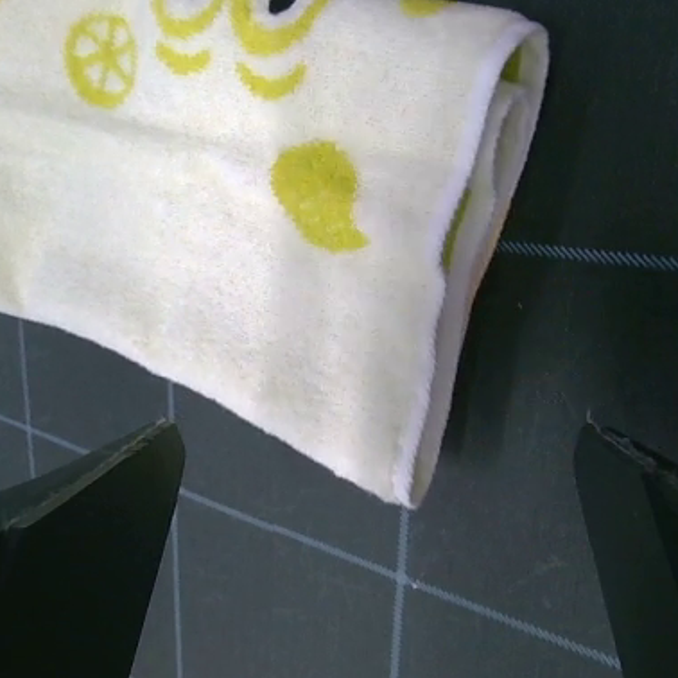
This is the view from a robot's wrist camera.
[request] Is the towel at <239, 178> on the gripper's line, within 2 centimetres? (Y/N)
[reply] N
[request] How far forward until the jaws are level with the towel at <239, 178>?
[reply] approximately 84 millimetres
